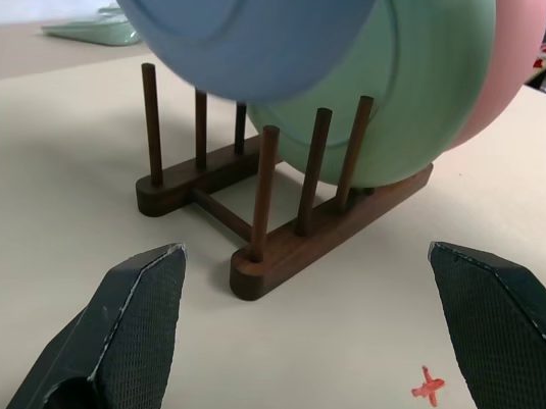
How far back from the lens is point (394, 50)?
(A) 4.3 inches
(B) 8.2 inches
B
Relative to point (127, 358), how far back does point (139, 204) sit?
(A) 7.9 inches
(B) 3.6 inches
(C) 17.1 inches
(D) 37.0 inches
A
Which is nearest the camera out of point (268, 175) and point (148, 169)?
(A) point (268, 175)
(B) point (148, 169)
A
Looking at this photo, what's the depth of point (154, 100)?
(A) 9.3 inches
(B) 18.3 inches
A
